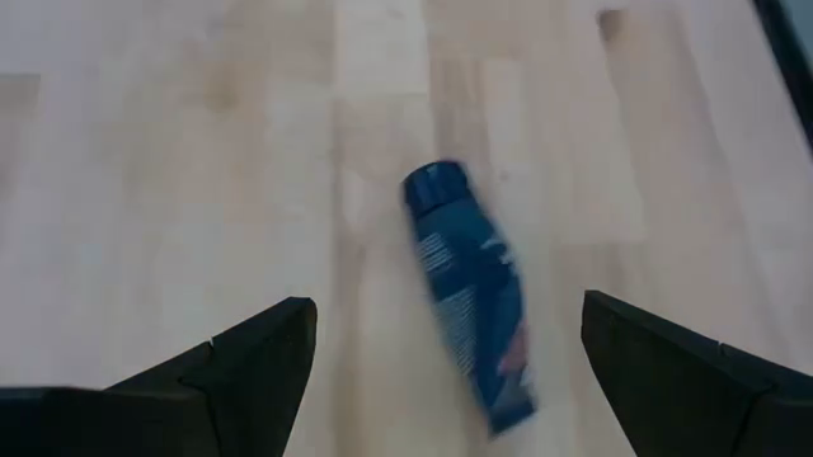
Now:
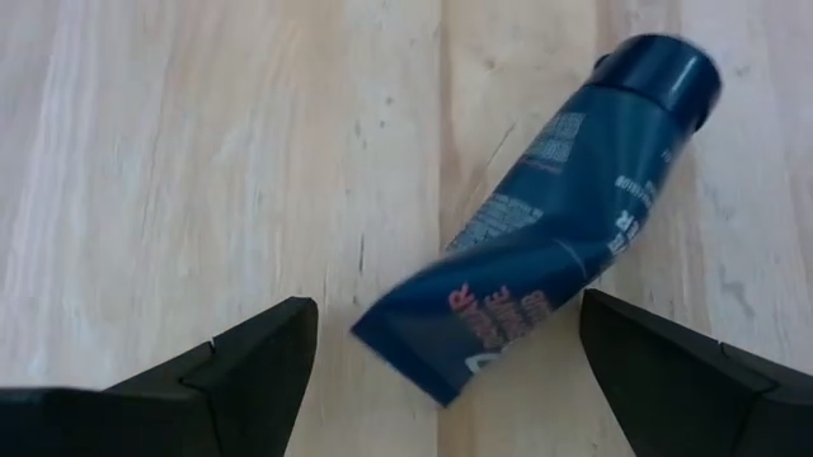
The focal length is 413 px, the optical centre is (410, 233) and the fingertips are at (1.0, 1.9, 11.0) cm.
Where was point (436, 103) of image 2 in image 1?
[332, 203]
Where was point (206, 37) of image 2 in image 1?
[159, 155]
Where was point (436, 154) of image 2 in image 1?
[334, 239]
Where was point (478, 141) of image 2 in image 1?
[363, 229]
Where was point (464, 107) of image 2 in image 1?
[351, 206]
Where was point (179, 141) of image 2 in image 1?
[136, 231]
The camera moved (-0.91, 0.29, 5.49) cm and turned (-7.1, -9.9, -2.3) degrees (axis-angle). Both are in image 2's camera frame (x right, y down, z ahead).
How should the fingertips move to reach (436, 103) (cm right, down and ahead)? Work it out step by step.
Same point in image 1: (332, 203)
Lens distortion: small
Without the rotation = (332, 203) rotated by (7.1, 9.9, 2.3) degrees = (406, 150)
Disparity in y = 150 - 103 = 47 px
Pixels from centre = 150 - 233 = -83 px
Depth = (focal length * move down - pixels from centre * move ahead) / disparity = (413 * 0.29 - (-83) * 5.49) / 47 = (119.77 - (-455.67)) / 47 = 575.44 / 47 = 12.2 cm
Right of the camera = (x - centre x) * depth / focal length = (436 - 410) * 12.2 / 413 = 0.8 cm
Down from the camera = (y - centre y) * depth / focal length = (103 - 233) * 12.2 / 413 = -3.8 cm
From the fingertips = (right, down, depth) - fingertips = (0.8, -3.8, 12.2) - (1.0, 1.9, 11.0) = (-0.2, -5.7, 1.2) cm
Between the fingers? no
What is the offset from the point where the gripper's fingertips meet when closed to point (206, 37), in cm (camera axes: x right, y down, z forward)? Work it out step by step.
Same point in image 1: (159, 155)
Lens distortion: small
Without the rotation = (159, 155) rotated by (7.1, 9.9, 2.3) degrees = (246, 101)
Disparity in y = 101 - 37 = 64 px
Pixels from centre = 101 - 233 = -132 px
Depth = (focal length * move down - pixels from centre * move ahead) / disparity = (413 * 0.29 - (-132) * 5.49) / 64 = (119.77 - (-724.68)) / 64 = 844.45 / 64 = 13.2 cm
Right of the camera = (x - centre x) * depth / focal length = (206 - 410) * 13.2 / 413 = -6.5 cm
Down from the camera = (y - centre y) * depth / focal length = (37 - 233) * 13.2 / 413 = -6.3 cm
From the fingertips = (right, down, depth) - fingertips = (-6.5, -6.3, 13.2) - (1.0, 1.9, 11.0) = (-7.5, -8.2, 2.2) cm
Between the fingers? no
